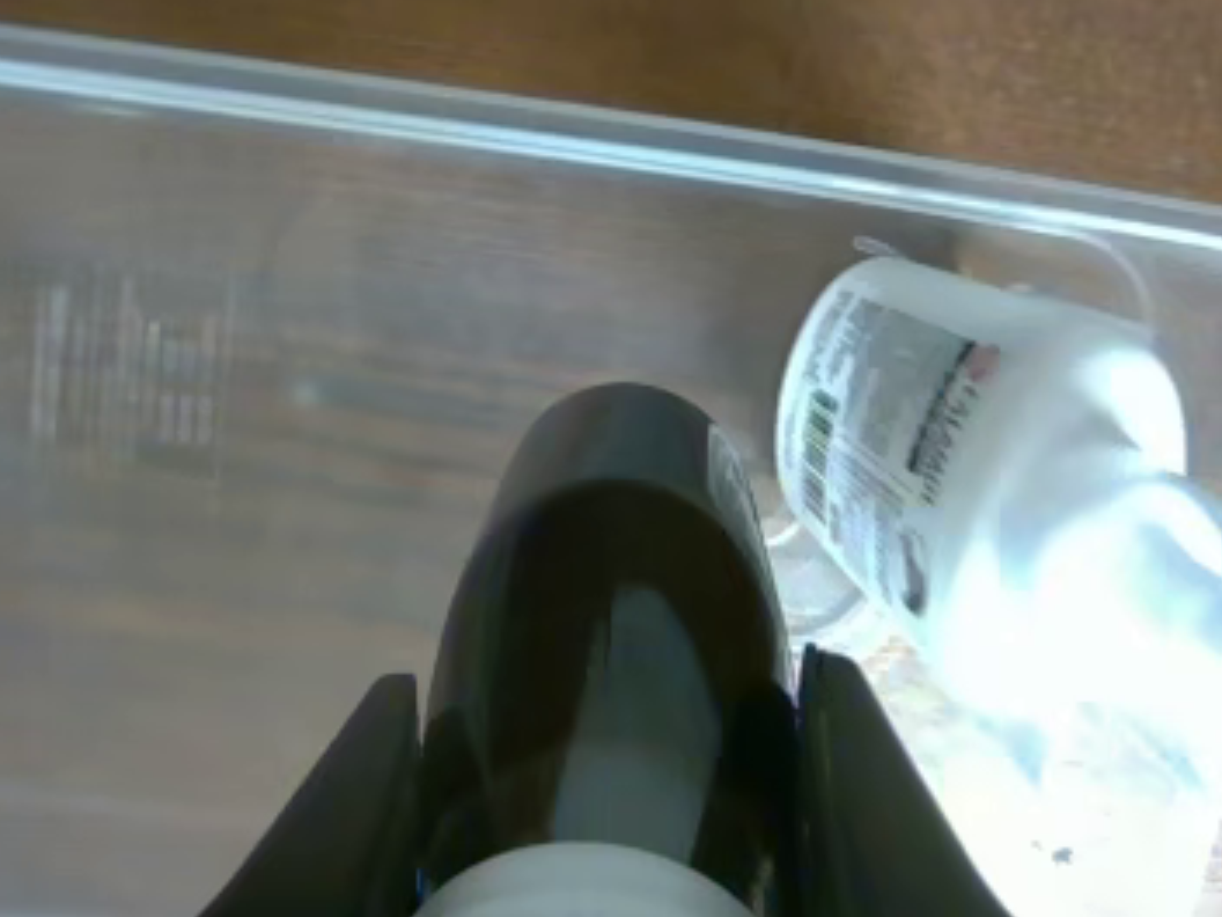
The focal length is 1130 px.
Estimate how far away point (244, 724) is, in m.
0.271
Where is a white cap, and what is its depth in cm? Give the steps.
Pixel: (605, 897)
Endpoints: (432, 897), (734, 897)
Size in the image = 734 − 432 = 302 px
Physical size ≈ 1.9 cm
Distance from the camera = focal length × physical size ÷ size in the image = 1130 × 1.9 ÷ 302 = 7.1 cm
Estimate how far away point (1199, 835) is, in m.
0.292
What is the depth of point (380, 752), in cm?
7.7
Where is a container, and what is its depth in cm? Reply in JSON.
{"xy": [12, 349], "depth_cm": 25.1}
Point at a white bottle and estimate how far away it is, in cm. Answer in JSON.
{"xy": [1091, 592], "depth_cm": 14.2}
